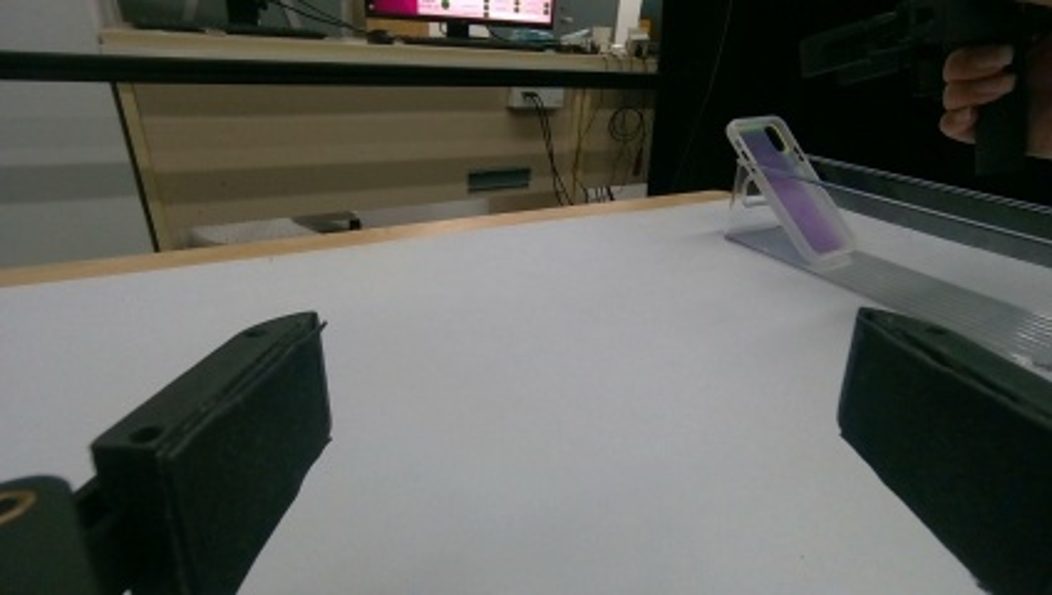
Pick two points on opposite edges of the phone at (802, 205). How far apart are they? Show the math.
True span ≈ 15.2 cm
Edges: (748, 119), (838, 261)
Span in the image = √((838 − 748)² + (261 − 119)²) = 168 px
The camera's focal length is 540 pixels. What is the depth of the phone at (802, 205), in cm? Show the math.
Distance from the camera = focal length × true span ÷ span in the image = 540 × 15.2 ÷ 168 = 48.9 cm
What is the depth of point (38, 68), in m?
0.81
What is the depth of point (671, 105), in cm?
146.7
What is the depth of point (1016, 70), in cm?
32.0
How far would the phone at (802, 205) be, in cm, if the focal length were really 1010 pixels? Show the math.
Distance from the camera = focal length × true span ÷ span in the image = 1010 × 15.2 ÷ 168 = 91.4 cm
